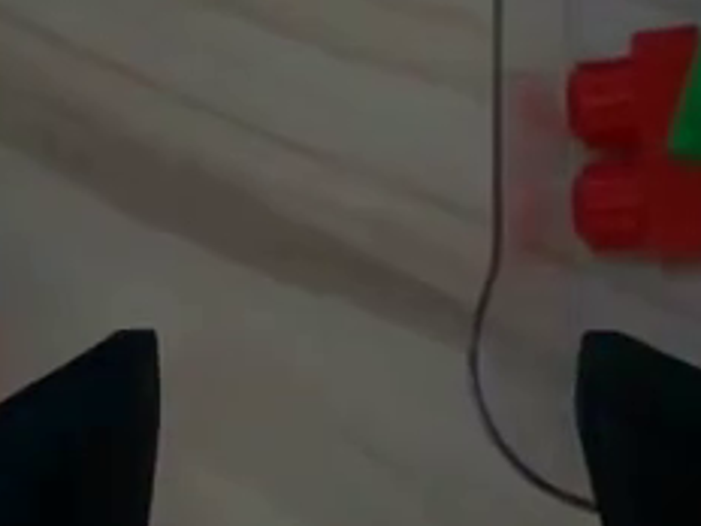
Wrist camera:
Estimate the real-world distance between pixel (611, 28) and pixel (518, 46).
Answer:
Approx. 1.2 inches
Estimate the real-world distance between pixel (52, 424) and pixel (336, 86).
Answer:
Approx. 11.4 inches
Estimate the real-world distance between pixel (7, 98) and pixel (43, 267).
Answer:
Approx. 3.1 inches
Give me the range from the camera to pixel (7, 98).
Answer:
Approx. 15.9 inches
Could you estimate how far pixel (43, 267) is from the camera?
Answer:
Approx. 15.1 inches
